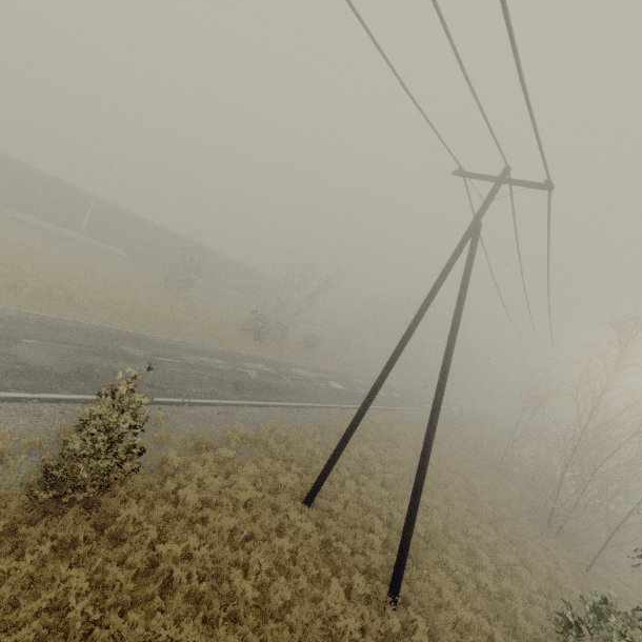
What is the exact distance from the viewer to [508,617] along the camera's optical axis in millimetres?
10444

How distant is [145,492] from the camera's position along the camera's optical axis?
346 inches

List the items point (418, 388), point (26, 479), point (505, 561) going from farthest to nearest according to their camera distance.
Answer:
point (418, 388) > point (505, 561) > point (26, 479)

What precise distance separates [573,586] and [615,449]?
8.49 metres

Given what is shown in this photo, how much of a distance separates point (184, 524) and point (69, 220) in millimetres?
33493

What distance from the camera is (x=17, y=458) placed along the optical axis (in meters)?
7.95

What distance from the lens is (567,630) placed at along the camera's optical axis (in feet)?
26.3

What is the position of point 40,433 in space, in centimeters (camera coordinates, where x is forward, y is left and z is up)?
(899, 752, -301)

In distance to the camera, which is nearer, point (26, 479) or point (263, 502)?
point (26, 479)

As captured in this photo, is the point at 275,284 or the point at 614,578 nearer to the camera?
the point at 614,578

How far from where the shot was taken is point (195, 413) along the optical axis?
13741 mm

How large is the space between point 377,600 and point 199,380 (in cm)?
1150

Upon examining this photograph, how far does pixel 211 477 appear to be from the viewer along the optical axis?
9979mm

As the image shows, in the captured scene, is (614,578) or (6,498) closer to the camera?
(6,498)

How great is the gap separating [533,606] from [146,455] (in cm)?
1430

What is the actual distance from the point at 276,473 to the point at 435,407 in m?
6.62

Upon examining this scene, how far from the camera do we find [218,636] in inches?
234

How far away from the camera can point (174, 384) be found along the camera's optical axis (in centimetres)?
1477

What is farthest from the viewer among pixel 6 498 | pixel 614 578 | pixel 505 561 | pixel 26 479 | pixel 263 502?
pixel 614 578

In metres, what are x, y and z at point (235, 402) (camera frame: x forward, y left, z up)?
(16.14, 4.12, -3.93)

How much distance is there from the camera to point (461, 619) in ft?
31.3

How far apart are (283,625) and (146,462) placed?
18.4 ft
